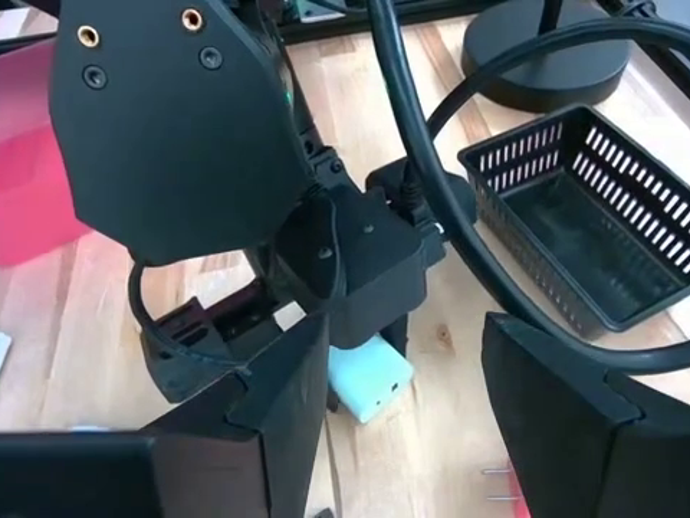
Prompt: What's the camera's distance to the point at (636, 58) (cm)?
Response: 43.9 centimeters

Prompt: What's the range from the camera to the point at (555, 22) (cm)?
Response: 40.9 centimeters

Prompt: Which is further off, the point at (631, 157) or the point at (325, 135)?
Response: The point at (325, 135)

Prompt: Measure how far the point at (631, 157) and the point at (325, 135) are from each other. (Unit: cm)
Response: 24.3 centimeters

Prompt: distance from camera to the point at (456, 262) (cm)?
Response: 33.0 centimeters

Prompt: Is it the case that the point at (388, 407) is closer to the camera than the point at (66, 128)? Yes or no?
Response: No

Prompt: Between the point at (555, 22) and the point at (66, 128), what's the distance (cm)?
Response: 43.0 centimeters

